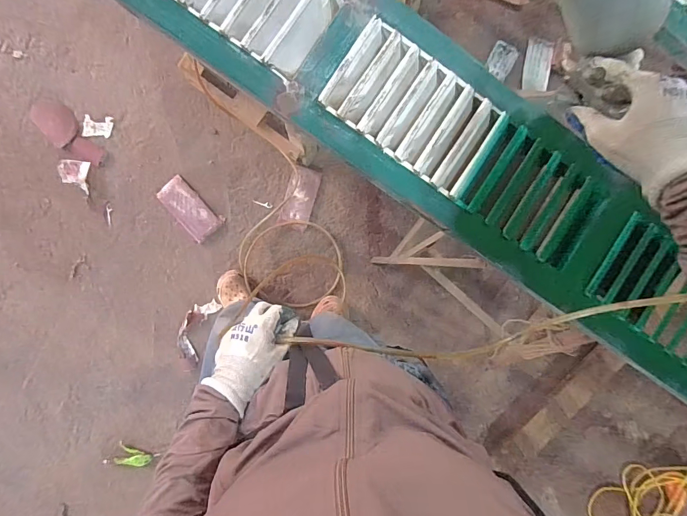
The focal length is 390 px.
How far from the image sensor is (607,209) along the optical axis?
75.1 cm

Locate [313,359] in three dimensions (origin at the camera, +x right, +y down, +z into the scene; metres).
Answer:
(-0.038, 0.124, 0.474)

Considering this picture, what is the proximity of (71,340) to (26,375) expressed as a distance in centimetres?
17.5

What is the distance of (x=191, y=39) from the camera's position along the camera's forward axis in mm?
609

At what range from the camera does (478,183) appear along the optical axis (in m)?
0.710

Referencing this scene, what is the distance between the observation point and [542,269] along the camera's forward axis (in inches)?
29.29

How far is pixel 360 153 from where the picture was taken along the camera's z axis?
669mm

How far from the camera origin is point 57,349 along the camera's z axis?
1.197m

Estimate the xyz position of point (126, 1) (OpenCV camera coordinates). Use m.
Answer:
(-0.344, -0.406, 0.588)

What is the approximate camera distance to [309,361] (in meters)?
0.473

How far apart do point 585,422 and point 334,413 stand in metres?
1.596

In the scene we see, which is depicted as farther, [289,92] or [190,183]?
[190,183]

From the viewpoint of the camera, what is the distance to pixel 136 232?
4.057 feet

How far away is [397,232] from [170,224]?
78.5 cm

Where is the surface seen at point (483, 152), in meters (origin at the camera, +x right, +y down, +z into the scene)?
(0.241, -0.184, 0.708)

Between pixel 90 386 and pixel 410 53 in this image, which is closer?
pixel 410 53

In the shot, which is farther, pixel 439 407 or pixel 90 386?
pixel 90 386

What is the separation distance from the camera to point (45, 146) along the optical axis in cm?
117.0

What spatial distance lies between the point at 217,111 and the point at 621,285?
119.2 cm

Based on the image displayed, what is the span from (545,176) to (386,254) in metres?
0.700

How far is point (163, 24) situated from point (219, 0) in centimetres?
9.8

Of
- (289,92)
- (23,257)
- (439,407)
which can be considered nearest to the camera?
(439,407)

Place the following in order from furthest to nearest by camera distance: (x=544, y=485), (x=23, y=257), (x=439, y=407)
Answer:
(x=544, y=485)
(x=23, y=257)
(x=439, y=407)
